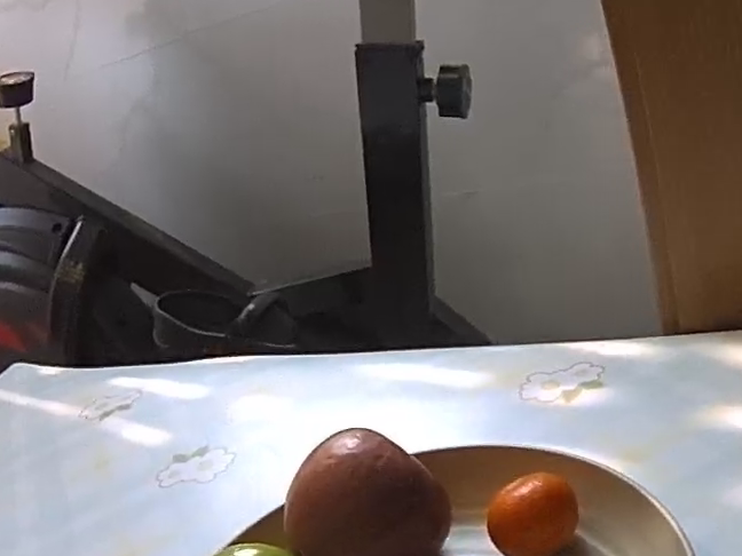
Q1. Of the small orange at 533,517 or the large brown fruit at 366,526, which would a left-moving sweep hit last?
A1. the large brown fruit

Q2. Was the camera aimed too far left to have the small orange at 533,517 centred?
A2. yes

